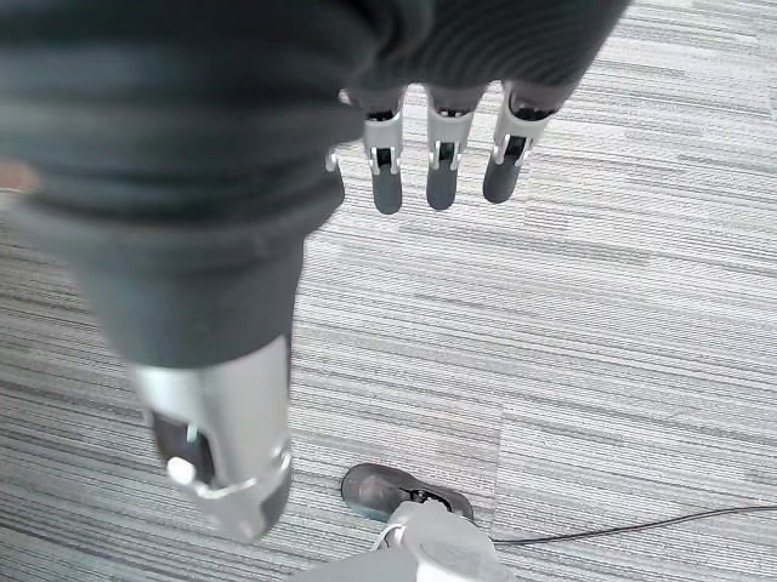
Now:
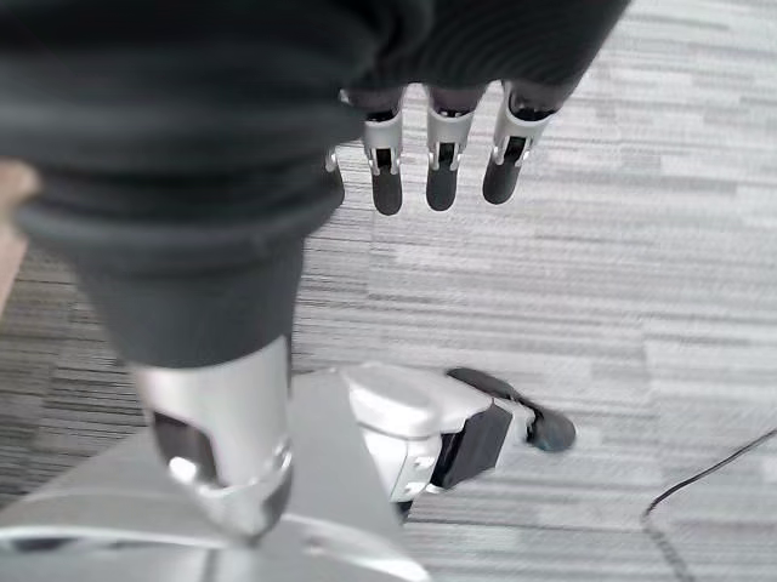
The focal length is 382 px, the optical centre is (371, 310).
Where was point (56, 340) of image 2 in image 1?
out of view
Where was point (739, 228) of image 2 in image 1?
[641, 307]
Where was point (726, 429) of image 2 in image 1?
[572, 535]
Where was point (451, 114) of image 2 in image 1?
on the gripper
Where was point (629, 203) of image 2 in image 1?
[520, 268]
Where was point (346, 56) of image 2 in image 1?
on the gripper
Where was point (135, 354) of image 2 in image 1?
on the gripper
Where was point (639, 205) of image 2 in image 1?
[530, 272]
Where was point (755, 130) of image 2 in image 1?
[691, 193]
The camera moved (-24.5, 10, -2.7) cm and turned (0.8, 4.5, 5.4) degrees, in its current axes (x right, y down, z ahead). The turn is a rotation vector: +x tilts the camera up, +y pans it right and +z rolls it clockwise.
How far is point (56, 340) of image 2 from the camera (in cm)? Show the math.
In image 1: out of view, so can't triangulate
Depth ≈ 56.2 cm
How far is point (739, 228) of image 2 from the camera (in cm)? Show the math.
In image 1: (641, 307)
Lens distortion: small
Without the rotation = (641, 307) rotated by (-0.8, -4.5, -5.4) degrees = (597, 290)
Parallax in x = 597 - 739 = -142 px
Pixels from centre = 597 - 371 = 226 px
Depth = (focal length * move right - pixels from centre * move ahead) / parallax = (382 * (-24.5) - 226 * (-2.7)) / (-142) = (-9359 - (-610.2)) / (-142) = -8748.8 / (-142) = 61.6 cm
